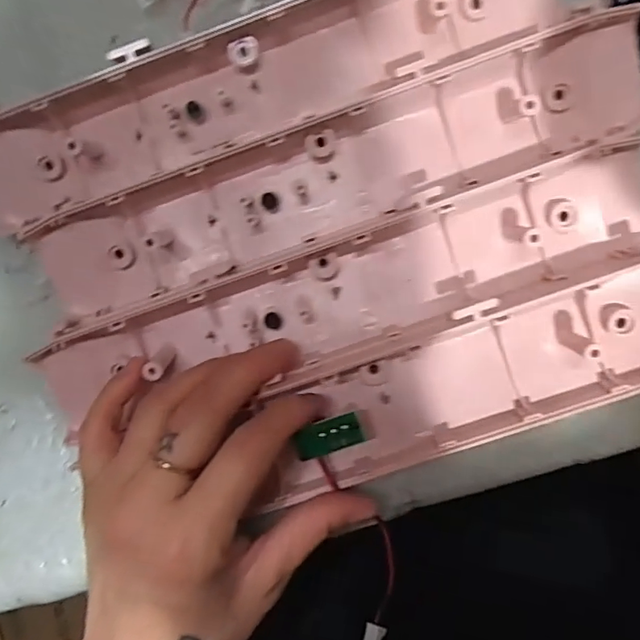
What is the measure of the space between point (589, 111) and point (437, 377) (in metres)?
0.135

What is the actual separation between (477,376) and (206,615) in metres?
0.144

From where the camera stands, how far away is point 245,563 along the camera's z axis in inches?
8.03

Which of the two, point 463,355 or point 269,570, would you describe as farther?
point 463,355

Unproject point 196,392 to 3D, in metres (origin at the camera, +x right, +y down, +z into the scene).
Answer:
(-0.049, 0.028, 0.206)

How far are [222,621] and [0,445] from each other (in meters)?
0.144

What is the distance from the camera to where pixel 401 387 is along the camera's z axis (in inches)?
9.36

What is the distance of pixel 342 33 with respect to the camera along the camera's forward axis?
0.248 metres

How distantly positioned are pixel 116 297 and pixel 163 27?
0.133 meters

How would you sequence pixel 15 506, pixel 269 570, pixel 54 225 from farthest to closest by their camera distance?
pixel 15 506, pixel 54 225, pixel 269 570

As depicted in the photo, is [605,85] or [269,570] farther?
[605,85]

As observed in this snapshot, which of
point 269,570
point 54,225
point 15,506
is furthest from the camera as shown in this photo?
point 15,506

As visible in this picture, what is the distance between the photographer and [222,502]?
0.182 m

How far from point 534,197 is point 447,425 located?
0.353 feet

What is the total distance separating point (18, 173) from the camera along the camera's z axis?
243 millimetres

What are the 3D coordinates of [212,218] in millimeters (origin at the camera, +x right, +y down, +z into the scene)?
(-50, -47, 244)

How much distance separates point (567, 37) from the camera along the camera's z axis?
222 millimetres

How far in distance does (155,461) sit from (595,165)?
0.704 ft

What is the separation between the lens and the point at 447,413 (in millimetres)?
236

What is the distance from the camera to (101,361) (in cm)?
24.0

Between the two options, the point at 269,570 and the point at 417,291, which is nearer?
the point at 269,570

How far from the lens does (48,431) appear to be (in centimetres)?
24.8

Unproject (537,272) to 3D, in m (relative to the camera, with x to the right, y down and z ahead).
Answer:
(0.096, -0.021, 0.235)
